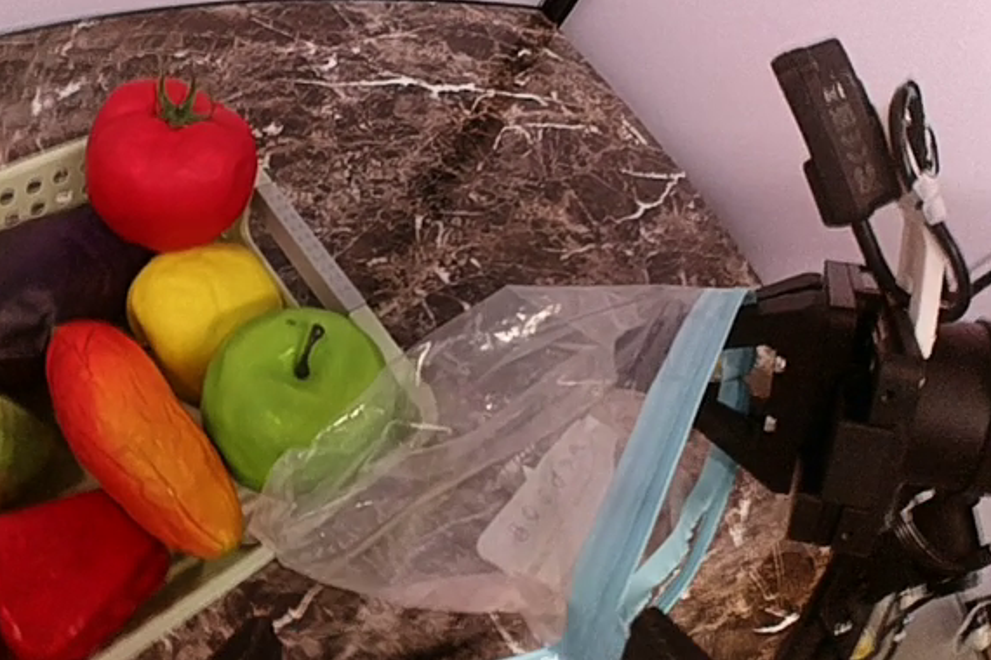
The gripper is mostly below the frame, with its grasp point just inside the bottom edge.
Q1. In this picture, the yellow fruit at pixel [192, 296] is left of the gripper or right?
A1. Left.

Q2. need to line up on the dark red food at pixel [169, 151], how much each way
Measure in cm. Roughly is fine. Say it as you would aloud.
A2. Eleven centimetres to the left; six centimetres up.

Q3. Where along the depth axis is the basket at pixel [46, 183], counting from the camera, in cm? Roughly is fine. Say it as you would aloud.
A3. Twenty-four centimetres.

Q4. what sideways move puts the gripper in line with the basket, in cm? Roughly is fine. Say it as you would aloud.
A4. Nineteen centimetres to the left.

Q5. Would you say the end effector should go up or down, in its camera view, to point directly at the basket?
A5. Up.

